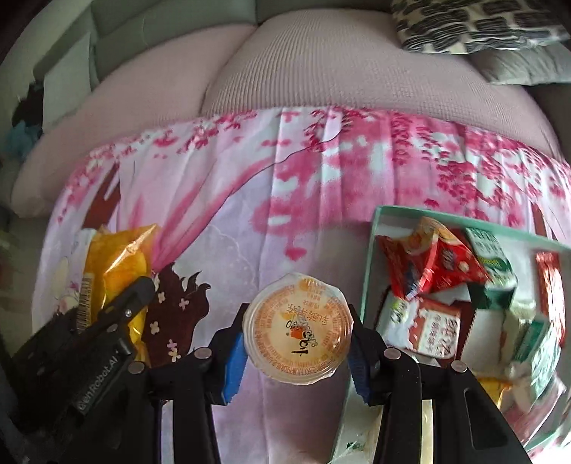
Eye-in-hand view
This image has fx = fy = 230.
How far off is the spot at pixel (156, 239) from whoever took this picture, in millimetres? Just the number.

219

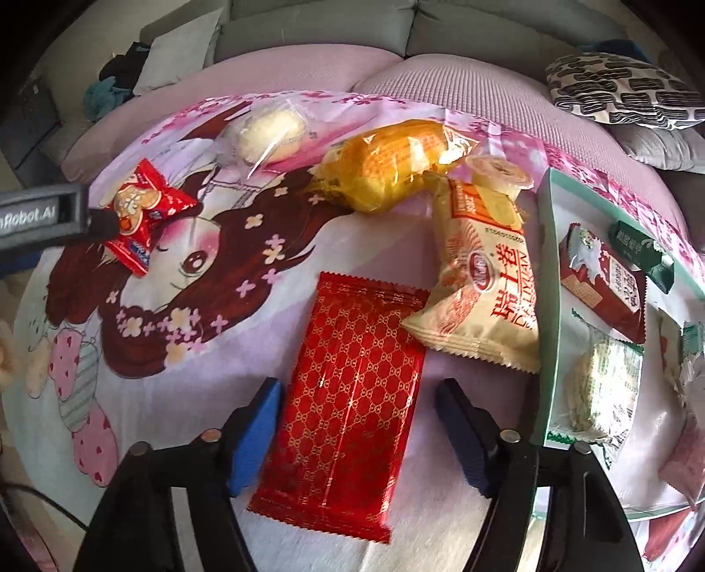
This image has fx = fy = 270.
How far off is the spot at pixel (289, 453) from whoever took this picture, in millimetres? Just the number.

98

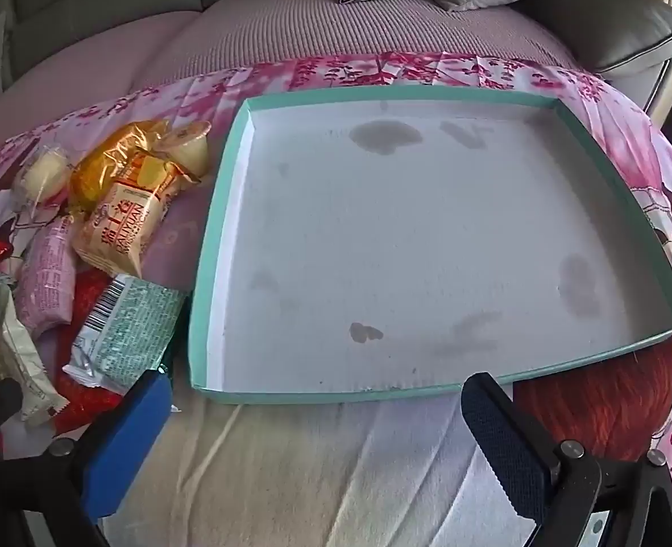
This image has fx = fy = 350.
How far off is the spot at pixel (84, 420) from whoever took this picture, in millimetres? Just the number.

146

